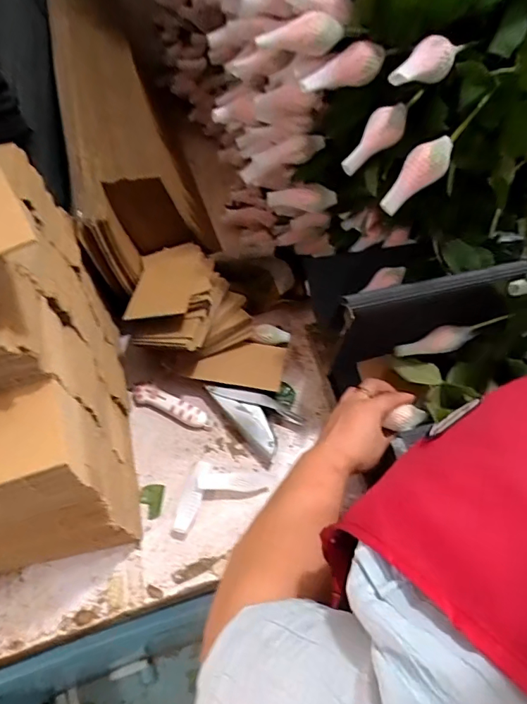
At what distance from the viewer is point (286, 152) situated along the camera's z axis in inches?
21.56

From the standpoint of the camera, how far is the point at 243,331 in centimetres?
67.1

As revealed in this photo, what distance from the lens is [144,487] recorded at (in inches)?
23.35

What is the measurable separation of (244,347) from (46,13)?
0.553m

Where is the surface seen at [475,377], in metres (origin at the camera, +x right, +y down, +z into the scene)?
(0.246, 0.030, 0.548)

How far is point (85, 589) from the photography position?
1.753ft

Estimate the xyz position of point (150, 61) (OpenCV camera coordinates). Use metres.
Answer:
(-0.214, -0.549, 0.895)

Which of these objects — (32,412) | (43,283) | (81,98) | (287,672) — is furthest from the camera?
(81,98)

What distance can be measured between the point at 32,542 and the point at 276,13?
0.615 metres

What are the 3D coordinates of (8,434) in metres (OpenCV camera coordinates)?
(-0.201, 0.065, 0.374)

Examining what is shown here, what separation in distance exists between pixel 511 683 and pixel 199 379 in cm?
53.6

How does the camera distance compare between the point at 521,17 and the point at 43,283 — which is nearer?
the point at 43,283

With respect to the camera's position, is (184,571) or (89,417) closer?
(89,417)

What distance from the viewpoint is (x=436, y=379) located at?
58.0cm

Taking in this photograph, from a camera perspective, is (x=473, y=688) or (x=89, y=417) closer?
(x=473, y=688)

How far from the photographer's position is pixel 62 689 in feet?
3.729

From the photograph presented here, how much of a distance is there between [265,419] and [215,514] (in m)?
0.136

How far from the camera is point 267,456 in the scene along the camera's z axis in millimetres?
622

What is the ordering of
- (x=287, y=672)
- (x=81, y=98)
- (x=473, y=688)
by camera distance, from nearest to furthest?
1. (x=473, y=688)
2. (x=287, y=672)
3. (x=81, y=98)

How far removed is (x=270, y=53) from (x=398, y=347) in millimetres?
369

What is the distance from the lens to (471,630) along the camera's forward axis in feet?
0.493

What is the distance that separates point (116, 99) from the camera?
641 millimetres

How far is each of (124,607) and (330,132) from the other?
1.965 ft
